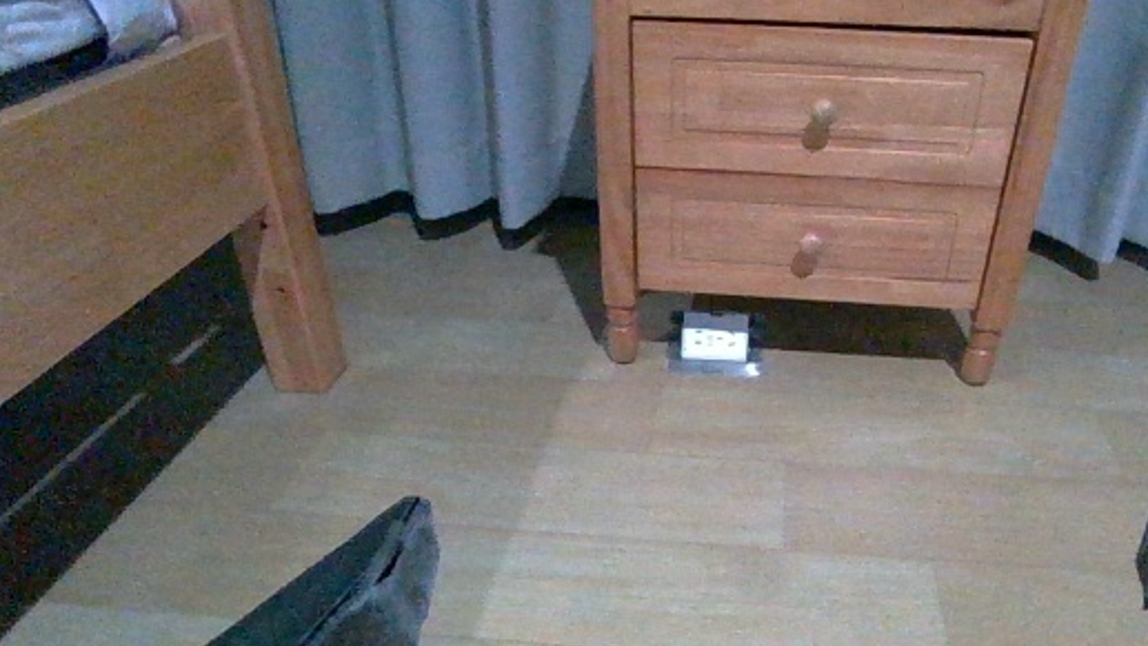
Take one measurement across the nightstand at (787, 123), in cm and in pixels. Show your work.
Real size ≈ 42.9 cm
Endpoints: (597, 111), (1051, 140)
Size in pixels = √((1051 − 597)² + (140 − 111)²) = 455 px
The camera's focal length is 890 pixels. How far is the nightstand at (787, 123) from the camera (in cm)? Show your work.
Distance = focal length × real size ÷ size in pixels = 890 × 42.9 ÷ 455 = 83.9 cm
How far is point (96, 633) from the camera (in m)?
0.697
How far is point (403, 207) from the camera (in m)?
1.412
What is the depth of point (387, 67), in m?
1.147
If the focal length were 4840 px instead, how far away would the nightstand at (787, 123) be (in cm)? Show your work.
Distance = focal length × real size ÷ size in pixels = 4840 × 42.9 ÷ 455 = 456.3 cm
